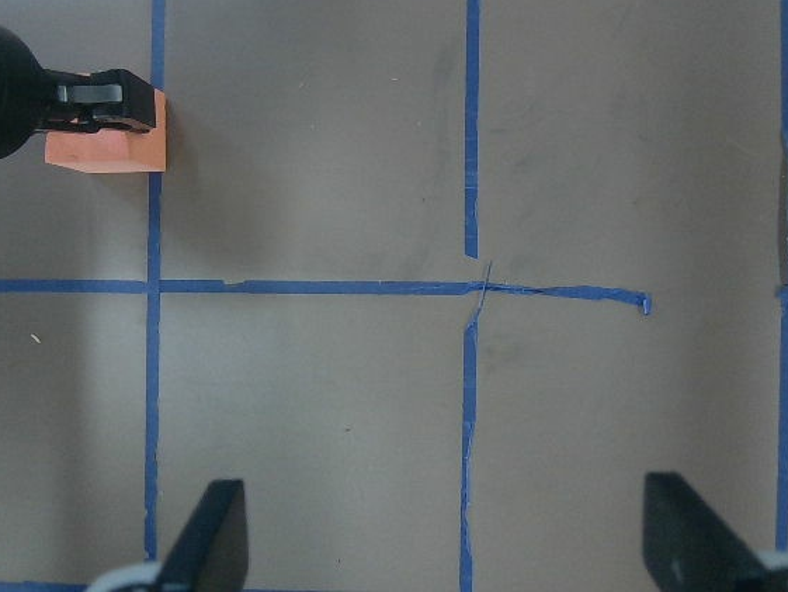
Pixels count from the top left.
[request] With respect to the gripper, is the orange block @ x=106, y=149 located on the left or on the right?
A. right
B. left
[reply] B
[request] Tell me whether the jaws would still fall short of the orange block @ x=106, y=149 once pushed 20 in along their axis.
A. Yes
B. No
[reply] B
